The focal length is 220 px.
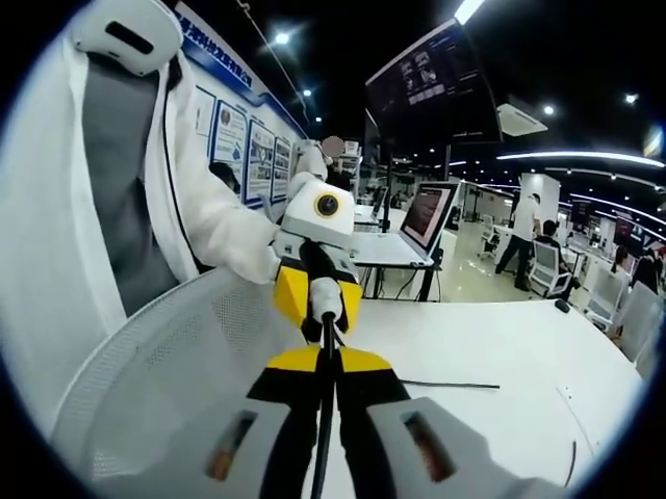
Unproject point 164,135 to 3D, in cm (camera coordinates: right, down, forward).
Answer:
(-21.8, -14.9, 19.1)

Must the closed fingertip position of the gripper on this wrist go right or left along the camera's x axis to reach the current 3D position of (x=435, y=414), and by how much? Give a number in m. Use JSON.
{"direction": "right", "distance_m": 0.028}

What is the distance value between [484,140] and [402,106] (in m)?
0.37

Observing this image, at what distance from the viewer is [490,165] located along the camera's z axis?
4.27m

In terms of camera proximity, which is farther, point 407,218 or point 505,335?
point 407,218

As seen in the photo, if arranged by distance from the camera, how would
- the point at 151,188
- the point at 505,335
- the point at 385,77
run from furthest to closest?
the point at 385,77, the point at 505,335, the point at 151,188

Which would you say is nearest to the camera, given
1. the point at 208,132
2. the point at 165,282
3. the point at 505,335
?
the point at 165,282

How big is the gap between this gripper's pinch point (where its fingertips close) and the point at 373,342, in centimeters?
38.5

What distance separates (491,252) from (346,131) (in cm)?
408.0

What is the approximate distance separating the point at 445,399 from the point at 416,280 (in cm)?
192.1

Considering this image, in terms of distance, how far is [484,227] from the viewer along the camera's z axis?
151.47 inches

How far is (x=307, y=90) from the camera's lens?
3005mm

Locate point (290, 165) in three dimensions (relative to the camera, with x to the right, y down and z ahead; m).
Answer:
(-0.871, -1.750, 4.216)

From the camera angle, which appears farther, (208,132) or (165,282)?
(208,132)

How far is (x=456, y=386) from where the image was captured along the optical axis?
32.2 cm

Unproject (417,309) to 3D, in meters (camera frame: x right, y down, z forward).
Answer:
(0.259, 0.180, 0.620)

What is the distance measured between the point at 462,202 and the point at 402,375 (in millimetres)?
5918

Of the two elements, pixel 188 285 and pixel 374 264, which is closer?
pixel 188 285

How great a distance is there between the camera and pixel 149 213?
0.20 m

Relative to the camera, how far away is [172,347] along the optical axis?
161 millimetres

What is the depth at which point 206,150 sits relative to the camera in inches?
62.37

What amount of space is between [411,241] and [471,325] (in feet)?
1.17

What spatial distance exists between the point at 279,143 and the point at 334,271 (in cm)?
384.7

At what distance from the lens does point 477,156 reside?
169.85 inches

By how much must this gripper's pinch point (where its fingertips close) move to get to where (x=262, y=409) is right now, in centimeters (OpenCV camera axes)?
(-2.7, -0.9, -6.9)

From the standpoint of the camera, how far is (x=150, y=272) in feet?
0.64

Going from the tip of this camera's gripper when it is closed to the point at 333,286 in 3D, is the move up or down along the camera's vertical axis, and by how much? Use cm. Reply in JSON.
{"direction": "up", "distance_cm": 3.7}
